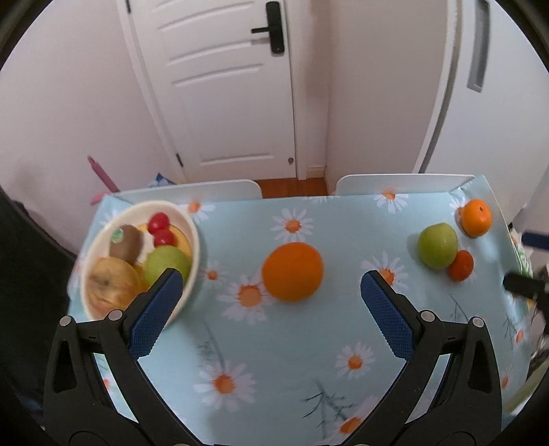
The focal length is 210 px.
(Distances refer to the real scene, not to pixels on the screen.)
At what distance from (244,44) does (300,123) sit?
1.732ft

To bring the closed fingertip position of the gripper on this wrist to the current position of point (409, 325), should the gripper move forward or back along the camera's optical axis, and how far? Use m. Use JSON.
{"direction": "back", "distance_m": 0.073}

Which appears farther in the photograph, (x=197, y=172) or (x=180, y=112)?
(x=197, y=172)

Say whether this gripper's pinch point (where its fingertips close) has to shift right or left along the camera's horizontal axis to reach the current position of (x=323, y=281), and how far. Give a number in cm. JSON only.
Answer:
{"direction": "right", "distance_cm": 5.3}

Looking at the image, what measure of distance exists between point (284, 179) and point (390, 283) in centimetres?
125.2

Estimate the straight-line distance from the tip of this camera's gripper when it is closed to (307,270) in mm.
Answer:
59

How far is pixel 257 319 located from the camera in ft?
0.634

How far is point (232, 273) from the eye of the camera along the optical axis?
9.04 inches

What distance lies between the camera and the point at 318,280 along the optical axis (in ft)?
0.588

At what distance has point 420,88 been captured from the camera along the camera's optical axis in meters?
0.254

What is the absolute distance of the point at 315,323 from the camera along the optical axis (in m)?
0.184

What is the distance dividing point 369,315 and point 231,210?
0.217m

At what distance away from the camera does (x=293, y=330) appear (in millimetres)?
182

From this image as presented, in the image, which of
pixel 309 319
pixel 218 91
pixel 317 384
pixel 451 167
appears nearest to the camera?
pixel 317 384

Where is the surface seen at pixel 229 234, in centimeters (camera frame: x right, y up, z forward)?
(-5.7, -3.1, 26.4)

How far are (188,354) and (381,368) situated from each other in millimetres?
196

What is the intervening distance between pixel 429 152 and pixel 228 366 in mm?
446

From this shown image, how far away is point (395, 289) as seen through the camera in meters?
0.193

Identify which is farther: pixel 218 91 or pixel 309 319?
pixel 218 91

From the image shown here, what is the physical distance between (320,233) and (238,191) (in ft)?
0.400

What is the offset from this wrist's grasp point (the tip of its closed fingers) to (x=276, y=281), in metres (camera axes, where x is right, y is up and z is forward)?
(0.003, -0.028, 0.047)

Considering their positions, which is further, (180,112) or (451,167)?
(180,112)

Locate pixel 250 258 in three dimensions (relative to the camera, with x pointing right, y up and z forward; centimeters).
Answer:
(-2.7, -5.6, 24.0)

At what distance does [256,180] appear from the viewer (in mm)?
1429

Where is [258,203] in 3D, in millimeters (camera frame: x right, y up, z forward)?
(-21, 9, 289)

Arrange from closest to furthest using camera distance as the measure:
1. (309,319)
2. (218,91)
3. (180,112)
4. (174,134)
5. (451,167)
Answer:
1. (309,319)
2. (451,167)
3. (218,91)
4. (180,112)
5. (174,134)

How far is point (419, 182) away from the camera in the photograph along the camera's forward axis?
259 mm
